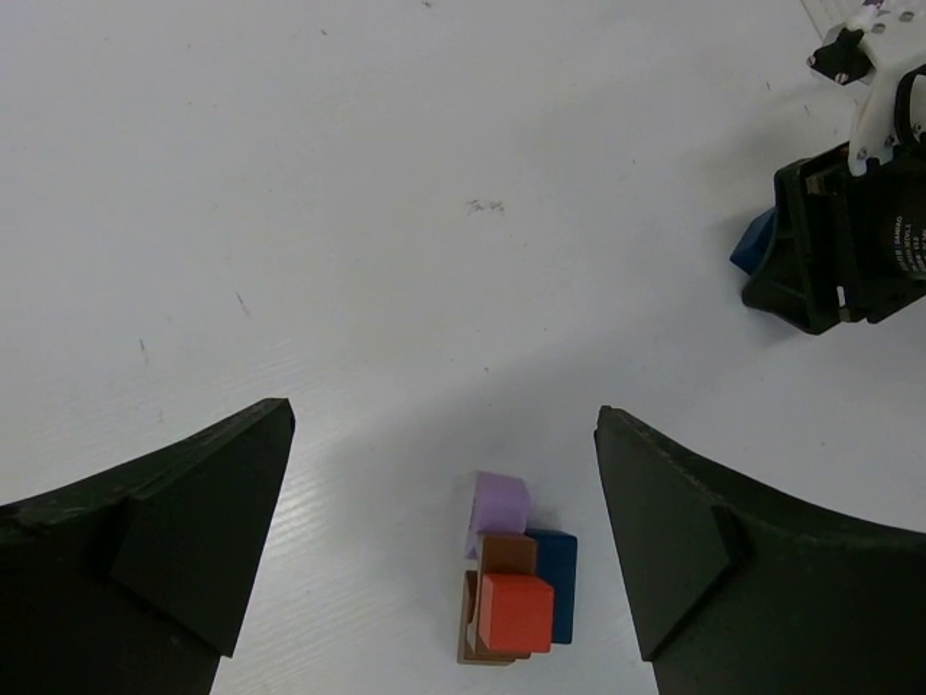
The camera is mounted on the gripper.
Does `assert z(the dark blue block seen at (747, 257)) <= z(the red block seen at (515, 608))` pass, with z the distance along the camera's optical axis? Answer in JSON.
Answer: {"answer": "no"}
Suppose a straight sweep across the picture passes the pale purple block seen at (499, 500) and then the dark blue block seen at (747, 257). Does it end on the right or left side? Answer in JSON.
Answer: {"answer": "right"}
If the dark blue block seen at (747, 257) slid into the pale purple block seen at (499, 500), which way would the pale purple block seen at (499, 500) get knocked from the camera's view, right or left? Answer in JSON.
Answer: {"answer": "left"}
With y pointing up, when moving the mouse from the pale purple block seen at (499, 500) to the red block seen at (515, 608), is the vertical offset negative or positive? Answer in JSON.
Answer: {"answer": "negative"}
